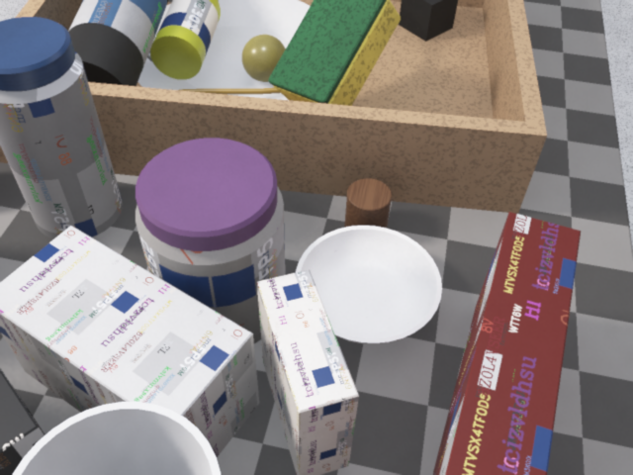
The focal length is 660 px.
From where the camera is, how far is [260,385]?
39.1 centimetres

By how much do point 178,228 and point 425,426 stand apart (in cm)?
18.1

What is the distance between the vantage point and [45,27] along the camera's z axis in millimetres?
380

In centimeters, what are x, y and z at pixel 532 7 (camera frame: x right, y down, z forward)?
(22.5, -24.0, 68.4)

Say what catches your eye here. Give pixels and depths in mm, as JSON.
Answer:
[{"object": "box", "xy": [126, 337], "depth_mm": 323}, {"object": "ball", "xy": [261, 56], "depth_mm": 547}, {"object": "cylinder", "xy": [368, 204], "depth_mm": 446}]

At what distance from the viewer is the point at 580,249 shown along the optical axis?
46.7 cm

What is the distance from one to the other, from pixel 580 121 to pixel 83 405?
0.45 m

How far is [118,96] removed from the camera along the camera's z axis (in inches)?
17.70

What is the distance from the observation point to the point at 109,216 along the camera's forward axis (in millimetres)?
458

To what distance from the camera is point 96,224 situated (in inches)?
17.77

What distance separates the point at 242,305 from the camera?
36.8 cm

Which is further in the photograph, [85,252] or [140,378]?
[85,252]

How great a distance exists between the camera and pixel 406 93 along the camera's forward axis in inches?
22.72

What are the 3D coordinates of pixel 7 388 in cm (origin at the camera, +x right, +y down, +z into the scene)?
(-13.8, 6.7, 29.3)

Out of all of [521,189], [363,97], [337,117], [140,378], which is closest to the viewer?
[140,378]

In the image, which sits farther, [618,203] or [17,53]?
[618,203]

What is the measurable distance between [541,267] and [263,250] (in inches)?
5.68

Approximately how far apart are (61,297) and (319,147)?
206mm
